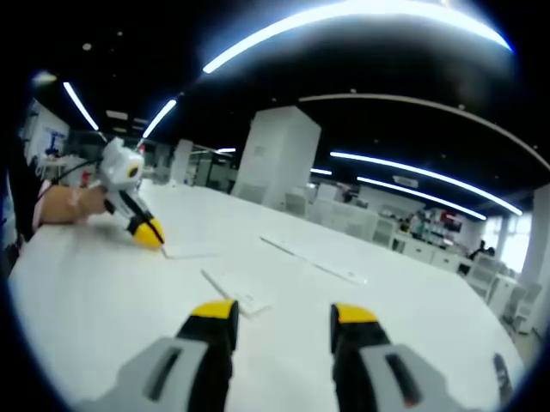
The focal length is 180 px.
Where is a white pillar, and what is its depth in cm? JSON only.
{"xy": [278, 159], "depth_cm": 295.4}
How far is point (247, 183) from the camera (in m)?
3.288
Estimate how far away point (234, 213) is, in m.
0.686
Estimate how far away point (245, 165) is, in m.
3.363
